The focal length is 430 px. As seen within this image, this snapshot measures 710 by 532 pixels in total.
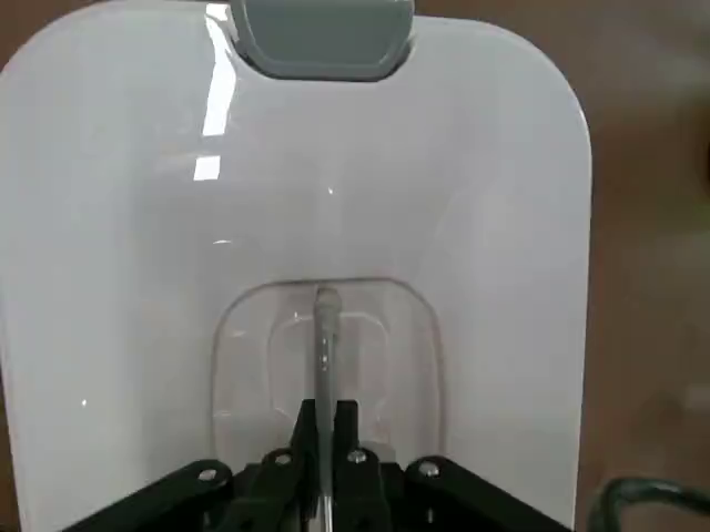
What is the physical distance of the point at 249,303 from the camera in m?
0.159

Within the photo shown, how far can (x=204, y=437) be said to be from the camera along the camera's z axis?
0.162m

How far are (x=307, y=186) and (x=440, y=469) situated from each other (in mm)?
103

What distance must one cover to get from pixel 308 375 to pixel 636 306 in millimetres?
453

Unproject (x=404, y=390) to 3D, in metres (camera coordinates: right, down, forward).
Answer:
(0.019, 0.050, 0.173)

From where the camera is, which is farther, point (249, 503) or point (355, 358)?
point (355, 358)

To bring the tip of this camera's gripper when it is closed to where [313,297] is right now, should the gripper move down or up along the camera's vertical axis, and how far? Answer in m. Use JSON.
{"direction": "up", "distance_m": 0.043}

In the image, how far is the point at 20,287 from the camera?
14.2 centimetres

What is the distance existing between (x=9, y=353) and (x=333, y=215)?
12.0cm

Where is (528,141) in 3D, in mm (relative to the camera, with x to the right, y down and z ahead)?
(68, -50, 169)

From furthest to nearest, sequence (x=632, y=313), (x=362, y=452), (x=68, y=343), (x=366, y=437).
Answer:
(x=632, y=313) > (x=366, y=437) > (x=68, y=343) > (x=362, y=452)

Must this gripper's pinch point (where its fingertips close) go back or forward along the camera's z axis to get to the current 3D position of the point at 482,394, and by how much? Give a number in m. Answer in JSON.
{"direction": "forward", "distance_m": 0.023}

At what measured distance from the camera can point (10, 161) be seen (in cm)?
13.8

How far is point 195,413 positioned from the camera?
0.160 m

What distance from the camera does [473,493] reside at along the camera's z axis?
9.2cm

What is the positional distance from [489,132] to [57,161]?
0.153 m

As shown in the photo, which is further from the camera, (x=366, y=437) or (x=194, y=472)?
(x=366, y=437)

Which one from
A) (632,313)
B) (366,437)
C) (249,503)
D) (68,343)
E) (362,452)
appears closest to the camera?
(249,503)

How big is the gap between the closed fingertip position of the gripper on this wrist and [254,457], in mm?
40

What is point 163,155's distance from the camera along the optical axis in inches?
5.80

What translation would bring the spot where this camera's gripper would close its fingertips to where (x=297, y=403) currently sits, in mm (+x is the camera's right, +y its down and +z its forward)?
(-14, -1, 12)

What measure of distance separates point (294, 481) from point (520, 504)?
1.98 inches

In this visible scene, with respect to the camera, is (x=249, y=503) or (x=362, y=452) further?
(x=362, y=452)

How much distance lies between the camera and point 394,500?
9.8 cm

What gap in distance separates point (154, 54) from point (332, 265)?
0.307ft

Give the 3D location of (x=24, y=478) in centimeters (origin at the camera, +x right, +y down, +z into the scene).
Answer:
(-11.6, 7.4, 15.0)

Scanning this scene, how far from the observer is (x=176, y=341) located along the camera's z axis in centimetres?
15.5
